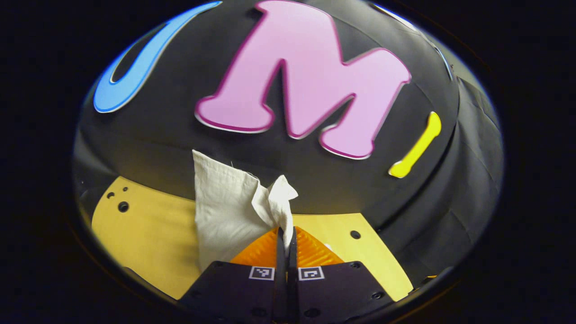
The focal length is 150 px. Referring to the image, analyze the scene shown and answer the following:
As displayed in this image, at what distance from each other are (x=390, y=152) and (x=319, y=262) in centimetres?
31.3

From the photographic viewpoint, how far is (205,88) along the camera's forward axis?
0.133 m

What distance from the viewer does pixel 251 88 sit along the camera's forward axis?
0.146 m

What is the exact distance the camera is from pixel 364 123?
8.04 inches

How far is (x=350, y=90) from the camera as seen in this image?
163mm

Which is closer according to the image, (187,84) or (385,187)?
(187,84)

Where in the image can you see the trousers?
[225, 211]

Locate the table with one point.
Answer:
(144, 230)

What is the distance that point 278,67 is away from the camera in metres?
0.133

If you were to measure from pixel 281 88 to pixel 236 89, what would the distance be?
55mm

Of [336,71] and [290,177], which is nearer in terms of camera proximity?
[336,71]

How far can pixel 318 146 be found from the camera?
22.5 cm

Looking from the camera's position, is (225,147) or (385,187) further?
(385,187)

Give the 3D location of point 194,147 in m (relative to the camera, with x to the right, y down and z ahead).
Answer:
(-0.146, -0.031, 0.191)

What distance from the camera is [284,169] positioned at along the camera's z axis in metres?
0.252

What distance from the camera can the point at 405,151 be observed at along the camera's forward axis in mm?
279

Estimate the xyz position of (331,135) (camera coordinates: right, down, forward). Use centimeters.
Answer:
(6.8, -5.2, 21.1)

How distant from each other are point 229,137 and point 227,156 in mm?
40

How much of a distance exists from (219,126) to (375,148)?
0.915 ft
